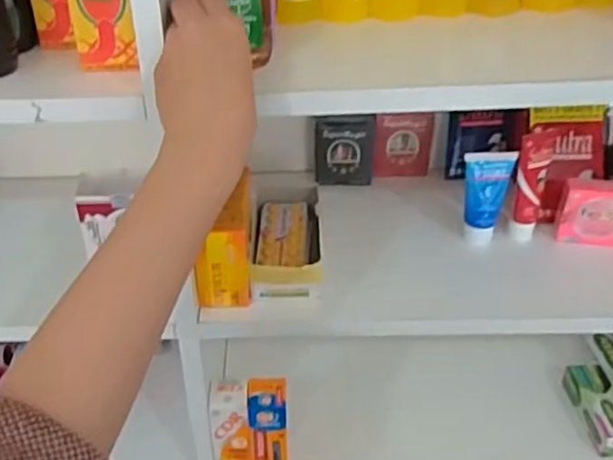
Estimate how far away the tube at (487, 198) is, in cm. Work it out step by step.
Edge pixels: (487, 152), (485, 245)
Physical size ≈ 9.0 cm
Apparent size = √((487 − 485)² + (245 − 152)²) = 93 px
Focal length ≈ 640 px
Distance = focal length × physical size ÷ apparent size = 640 × 9.0 ÷ 93 = 61.9 cm
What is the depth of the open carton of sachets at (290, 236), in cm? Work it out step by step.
Edge pixels: (285, 186), (287, 298)
Physical size ≈ 10.9 cm
Apparent size = √((287 − 285)² + (298 − 186)²) = 112 px
Distance = focal length × physical size ÷ apparent size = 640 × 10.9 ÷ 112 = 62.3 cm
